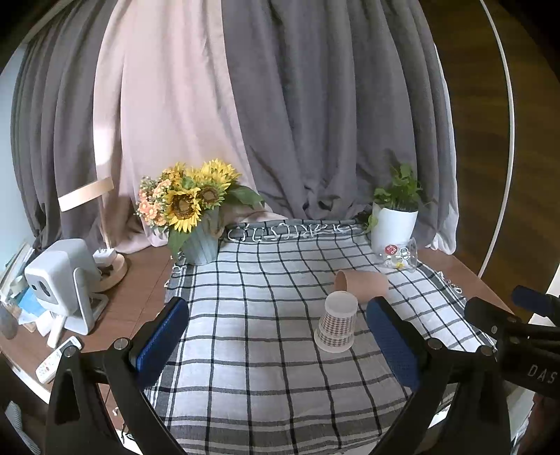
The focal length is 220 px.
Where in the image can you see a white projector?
[59,280]

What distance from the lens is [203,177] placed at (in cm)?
45.9

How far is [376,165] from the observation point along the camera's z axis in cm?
62.6

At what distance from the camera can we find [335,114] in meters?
0.522

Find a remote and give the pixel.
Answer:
[56, 361]

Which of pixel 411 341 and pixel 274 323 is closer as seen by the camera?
pixel 411 341

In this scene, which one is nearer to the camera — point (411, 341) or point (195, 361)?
point (411, 341)

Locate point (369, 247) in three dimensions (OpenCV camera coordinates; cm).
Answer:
(28.9, 3.2, 63.3)

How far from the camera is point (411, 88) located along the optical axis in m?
0.435

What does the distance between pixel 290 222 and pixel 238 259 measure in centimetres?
21.5

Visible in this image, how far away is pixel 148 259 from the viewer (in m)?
0.595

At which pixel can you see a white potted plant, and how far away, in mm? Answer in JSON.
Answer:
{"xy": [393, 217], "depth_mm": 504}

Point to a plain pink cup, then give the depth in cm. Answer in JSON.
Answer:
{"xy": [360, 285], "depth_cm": 39.2}

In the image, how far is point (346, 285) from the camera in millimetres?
415

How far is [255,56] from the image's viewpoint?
427 mm

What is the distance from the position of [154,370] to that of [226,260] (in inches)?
20.72

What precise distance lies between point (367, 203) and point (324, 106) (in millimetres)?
371

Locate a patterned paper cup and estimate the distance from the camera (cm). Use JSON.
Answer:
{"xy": [337, 322], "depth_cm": 29.8}

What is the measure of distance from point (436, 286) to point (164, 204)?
0.678 metres

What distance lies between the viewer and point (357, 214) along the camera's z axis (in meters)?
0.718

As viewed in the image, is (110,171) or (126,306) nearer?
(126,306)

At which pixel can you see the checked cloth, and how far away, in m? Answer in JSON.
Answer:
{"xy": [266, 350], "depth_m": 0.330}

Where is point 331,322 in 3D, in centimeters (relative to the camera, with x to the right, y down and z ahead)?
(8.3, 12.9, 30.2)
